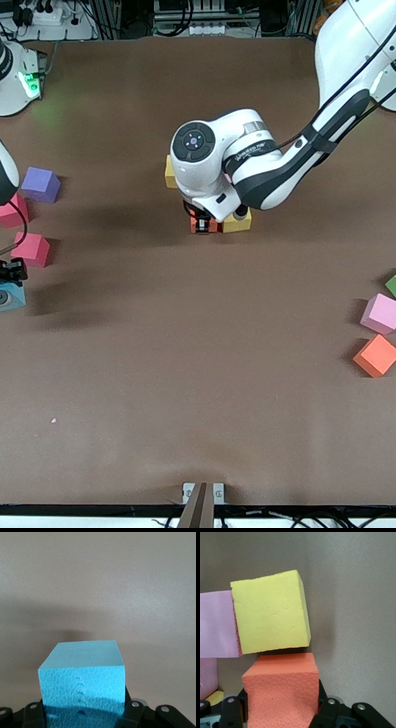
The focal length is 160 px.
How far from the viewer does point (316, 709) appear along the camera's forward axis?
12.2 cm

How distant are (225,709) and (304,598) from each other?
0.126 m

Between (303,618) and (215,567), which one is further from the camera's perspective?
(215,567)

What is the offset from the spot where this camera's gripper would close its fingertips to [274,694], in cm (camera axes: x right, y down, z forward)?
(-0.5, -1.4, -4.3)

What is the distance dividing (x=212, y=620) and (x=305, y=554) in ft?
0.401

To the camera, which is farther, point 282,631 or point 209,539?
point 209,539

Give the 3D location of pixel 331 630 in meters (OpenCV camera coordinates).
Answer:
(0.039, 0.000, 0.187)

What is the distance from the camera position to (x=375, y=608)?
7.05 inches

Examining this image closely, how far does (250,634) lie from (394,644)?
0.159m

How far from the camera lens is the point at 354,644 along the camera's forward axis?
18.5 cm

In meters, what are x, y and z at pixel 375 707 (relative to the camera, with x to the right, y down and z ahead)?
(0.094, 0.093, 0.190)

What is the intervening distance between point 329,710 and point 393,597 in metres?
0.144

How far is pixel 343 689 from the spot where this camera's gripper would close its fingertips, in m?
0.075

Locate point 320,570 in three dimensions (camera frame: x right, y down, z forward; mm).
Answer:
(26, -67, 181)

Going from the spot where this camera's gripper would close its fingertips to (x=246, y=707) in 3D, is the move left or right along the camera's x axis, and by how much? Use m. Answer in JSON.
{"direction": "left", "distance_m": 0.028}

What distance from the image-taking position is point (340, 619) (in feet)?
0.605

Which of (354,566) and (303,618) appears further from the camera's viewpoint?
(354,566)

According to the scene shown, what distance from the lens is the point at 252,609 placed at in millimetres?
132

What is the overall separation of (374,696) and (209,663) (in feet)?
0.670

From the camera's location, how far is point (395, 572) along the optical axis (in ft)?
0.569

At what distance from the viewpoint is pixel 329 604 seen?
0.184 metres

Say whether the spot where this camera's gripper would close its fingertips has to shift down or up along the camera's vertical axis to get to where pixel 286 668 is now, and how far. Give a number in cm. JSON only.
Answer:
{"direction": "up", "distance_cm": 3.3}

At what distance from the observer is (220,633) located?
137 millimetres

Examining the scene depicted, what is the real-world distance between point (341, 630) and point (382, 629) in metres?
0.045

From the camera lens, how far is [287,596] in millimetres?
129
